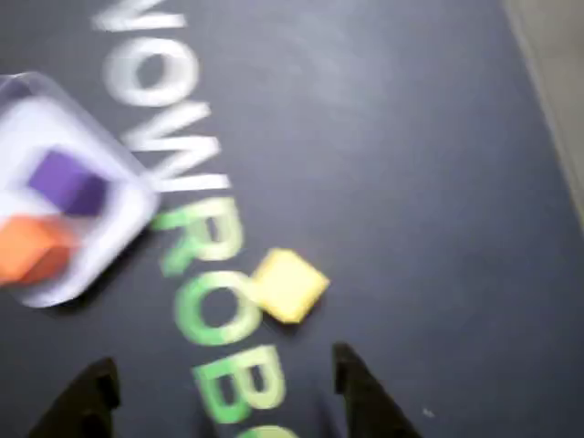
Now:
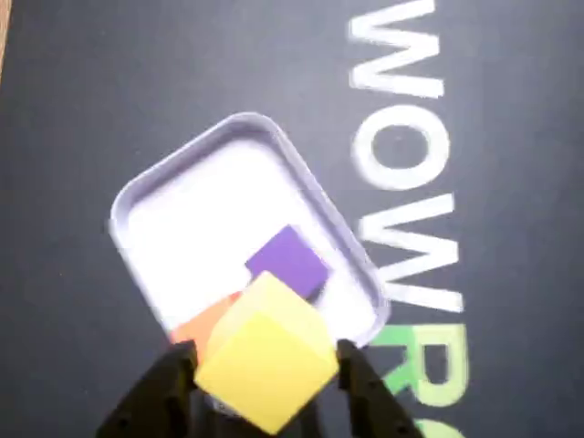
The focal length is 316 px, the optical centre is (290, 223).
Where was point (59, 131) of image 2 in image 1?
out of view
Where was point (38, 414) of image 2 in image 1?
out of view
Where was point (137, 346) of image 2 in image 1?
out of view
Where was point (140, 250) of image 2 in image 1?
out of view
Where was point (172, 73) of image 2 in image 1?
out of view
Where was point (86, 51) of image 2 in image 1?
out of view
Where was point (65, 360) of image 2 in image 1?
out of view
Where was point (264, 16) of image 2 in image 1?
out of view
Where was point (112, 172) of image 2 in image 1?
out of view
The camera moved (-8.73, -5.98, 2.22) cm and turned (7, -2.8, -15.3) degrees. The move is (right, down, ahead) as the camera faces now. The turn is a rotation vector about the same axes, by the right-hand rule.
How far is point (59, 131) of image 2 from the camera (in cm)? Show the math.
Same point in image 1: out of view, so can't triangulate
Depth ≈ 17.5 cm
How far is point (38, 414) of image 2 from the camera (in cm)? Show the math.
Same point in image 1: out of view, so can't triangulate
Depth ≈ 15.7 cm
